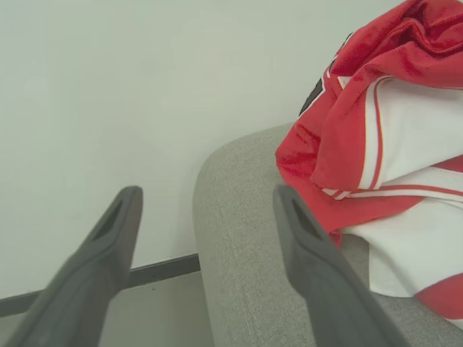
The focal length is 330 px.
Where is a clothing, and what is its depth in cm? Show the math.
Location: (405, 167)
Endpoints: (386, 13), (440, 314)
Apparent size = √((440 - 386)² + (314 - 13)²) = 306 px
Real size ≈ 21.6 cm
Depth = focal length · real size / apparent size = 330 · 21.6 / 306 = 23.3 cm
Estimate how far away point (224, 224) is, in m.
0.371
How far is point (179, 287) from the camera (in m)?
0.729
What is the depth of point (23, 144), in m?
0.545
